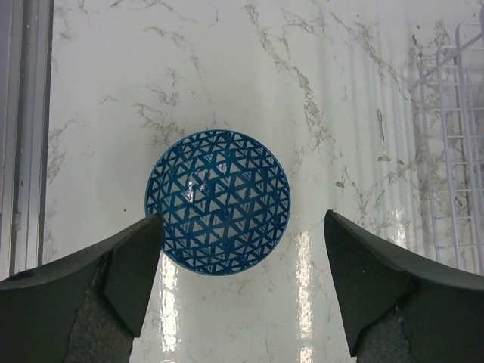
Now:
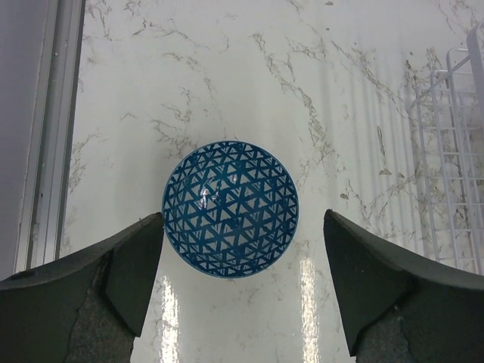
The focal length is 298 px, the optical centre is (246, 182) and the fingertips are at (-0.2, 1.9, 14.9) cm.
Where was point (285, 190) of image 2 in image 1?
[277, 182]
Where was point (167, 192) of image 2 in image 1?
[150, 186]
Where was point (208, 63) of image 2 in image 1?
[195, 39]
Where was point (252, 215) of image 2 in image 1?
[243, 205]
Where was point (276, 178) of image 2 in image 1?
[267, 168]
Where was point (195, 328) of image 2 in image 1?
[185, 320]
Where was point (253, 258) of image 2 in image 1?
[243, 252]
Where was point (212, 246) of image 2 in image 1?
[200, 239]
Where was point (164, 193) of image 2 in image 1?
[146, 188]
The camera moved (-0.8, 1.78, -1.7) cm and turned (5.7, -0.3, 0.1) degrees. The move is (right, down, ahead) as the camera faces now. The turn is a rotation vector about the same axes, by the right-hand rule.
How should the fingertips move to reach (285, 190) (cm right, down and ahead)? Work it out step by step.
Same point in image 1: (277, 182)
Lens distortion: small
Corrected for the turn = (277, 182) rotated by (-5.7, 0.3, -0.1) degrees = (279, 212)
Shift in y = 212 - 190 = 22 px
Pixels from centre = 212 - 182 = 30 px
Depth = (focal length * move down - pixels from centre * move ahead) / shift = (298 * 1.78 - 30 * (-1.7)) / 22 = (530.44 - (-51)) / 22 = 581.44 / 22 = 26.4 cm
Right of the camera = (x - centre x) * depth / focal length = (285 - 246) * 26.4 / 298 = 3.5 cm
Down from the camera = (y - centre y) * depth / focal length = (190 - 182) * 26.4 / 298 = 0.7 cm
Offset = (right, down, depth) - fingertips = (3.5, 0.7, 26.4) - (-0.2, 1.9, 14.9) = (3.7, -1.2, 11.5) cm
Would the fingertips close on that exact spot? no
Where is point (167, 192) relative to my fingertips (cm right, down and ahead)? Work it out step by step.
Same point in image 1: (150, 186)
Lens distortion: small
Corrected for the turn = (150, 186) rotated by (-5.7, 0.3, -0.1) degrees = (151, 216)
Shift in y = 216 - 192 = 24 px
Pixels from centre = 216 - 182 = 34 px
Depth = (focal length * move down - pixels from centre * move ahead) / shift = (298 * 1.78 - 34 * (-1.7)) / 24 = (530.44 - (-57.8)) / 24 = 588.24 / 24 = 24.5 cm
Right of the camera = (x - centre x) * depth / focal length = (167 - 246) * 24.5 / 298 = -6.5 cm
Down from the camera = (y - centre y) * depth / focal length = (192 - 182) * 24.5 / 298 = 0.8 cm
Offset = (right, down, depth) - fingertips = (-6.5, 0.8, 24.5) - (-0.2, 1.9, 14.9) = (-6.3, -1.1, 9.6) cm
Would the fingertips close on that exact spot? no
